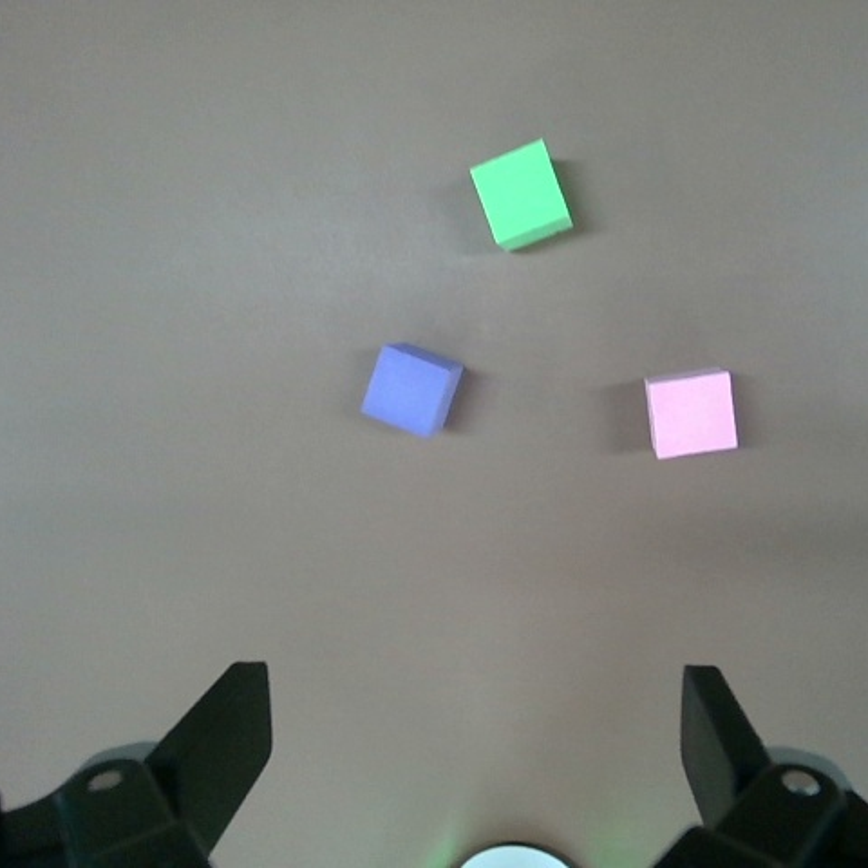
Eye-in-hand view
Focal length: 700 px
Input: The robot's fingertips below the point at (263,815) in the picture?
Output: No.
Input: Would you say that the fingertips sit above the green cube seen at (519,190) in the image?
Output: No.
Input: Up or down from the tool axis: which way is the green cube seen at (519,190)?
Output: Up.
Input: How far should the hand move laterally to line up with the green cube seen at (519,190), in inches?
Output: Right 0.4 in.
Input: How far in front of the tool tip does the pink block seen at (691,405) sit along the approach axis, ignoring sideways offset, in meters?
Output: 0.390 m.
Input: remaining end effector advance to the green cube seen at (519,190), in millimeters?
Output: 391 mm.
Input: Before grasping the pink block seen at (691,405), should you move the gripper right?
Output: Yes.
